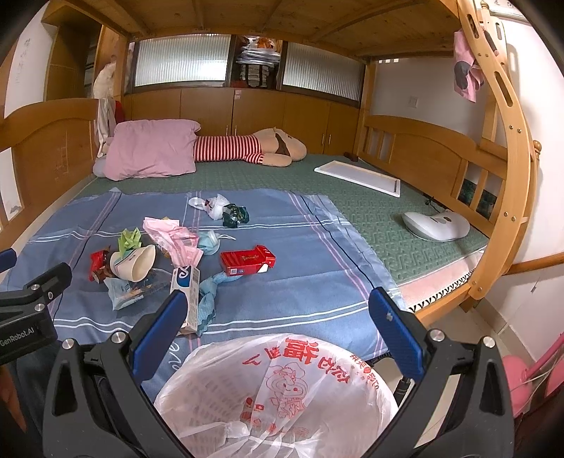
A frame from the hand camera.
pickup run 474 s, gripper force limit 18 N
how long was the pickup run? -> 474 s
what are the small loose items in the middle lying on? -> a blue striped bed sheet
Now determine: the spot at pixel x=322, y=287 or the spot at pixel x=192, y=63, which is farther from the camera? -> It would be the spot at pixel x=192, y=63.
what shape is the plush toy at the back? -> It's long and roughly cylindrical, with a rounded head at one end.
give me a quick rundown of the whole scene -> A wooden bunk bed holds a pink pillow, a long plush doll with red and white stripes, and a loose pile of small items and wrappers. A white plastic bag with red printing sits open in front of the bed, with black and blue gripper fingers on both sides of the view.
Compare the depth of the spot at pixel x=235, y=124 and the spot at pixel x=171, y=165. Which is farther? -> The spot at pixel x=235, y=124 is the more distant one.
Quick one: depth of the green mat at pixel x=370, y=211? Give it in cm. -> Approximately 79.0 cm.
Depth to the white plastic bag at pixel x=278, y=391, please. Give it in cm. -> Depth: 27.4 cm.
